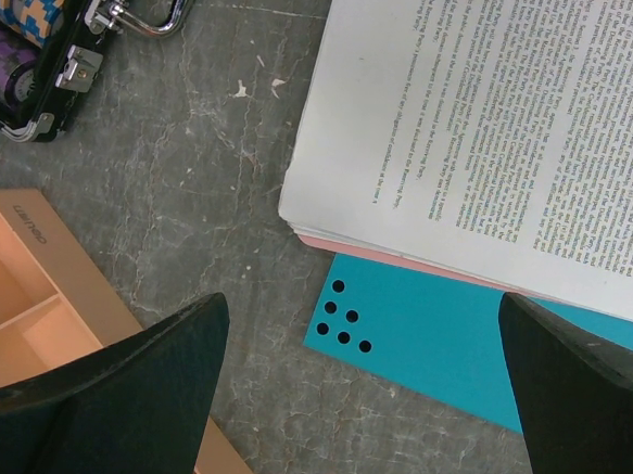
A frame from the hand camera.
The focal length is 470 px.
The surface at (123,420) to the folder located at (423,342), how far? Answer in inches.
That's roughly 9.1 inches.

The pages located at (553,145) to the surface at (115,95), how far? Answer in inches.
That's roughly 11.3 inches.

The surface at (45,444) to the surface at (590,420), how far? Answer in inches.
That's roughly 3.6 inches.

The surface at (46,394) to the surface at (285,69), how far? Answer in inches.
That's roughly 10.4 inches.

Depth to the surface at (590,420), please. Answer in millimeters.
The surface at (590,420) sits about 83 millimeters away.

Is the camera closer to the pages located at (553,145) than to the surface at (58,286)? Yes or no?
yes

